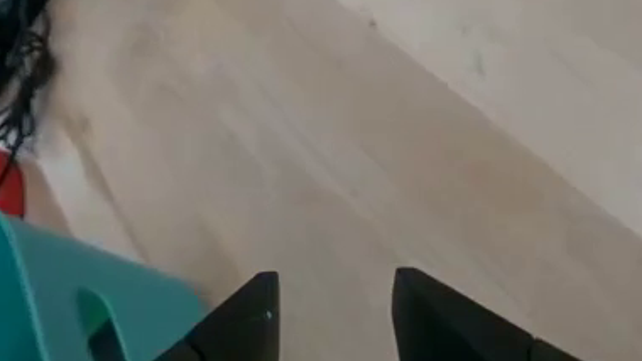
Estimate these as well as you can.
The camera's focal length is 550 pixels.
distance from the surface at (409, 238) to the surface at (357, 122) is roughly 6.5 cm
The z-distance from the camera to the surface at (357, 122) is 27.3 cm.
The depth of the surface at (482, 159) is 23.6 cm.
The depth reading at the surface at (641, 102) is 21.1 cm.
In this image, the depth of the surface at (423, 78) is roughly 26.0 cm.
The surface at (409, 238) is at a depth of 24.3 cm.
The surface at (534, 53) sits 23.6 cm from the camera.
